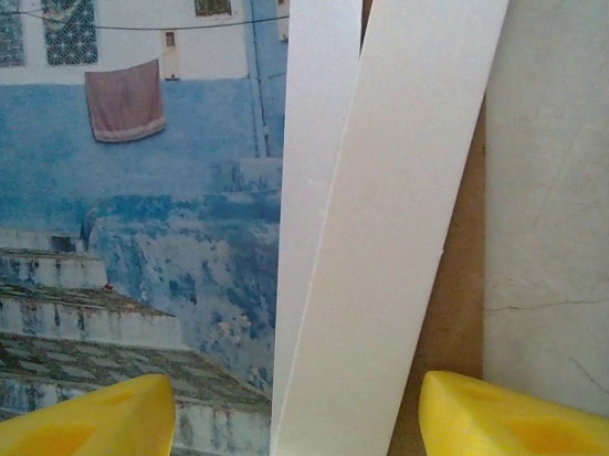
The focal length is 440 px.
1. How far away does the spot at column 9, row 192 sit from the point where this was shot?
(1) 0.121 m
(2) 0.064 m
(1)
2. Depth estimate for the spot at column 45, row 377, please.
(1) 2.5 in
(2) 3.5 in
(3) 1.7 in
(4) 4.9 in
(4)
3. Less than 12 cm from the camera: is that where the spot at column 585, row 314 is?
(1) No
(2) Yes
(2)
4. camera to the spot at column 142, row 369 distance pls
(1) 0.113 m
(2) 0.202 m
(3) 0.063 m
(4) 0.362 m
(1)
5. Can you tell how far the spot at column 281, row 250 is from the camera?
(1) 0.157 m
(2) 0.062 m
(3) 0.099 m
(3)
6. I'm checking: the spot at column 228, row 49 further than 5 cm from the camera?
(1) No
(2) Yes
(2)
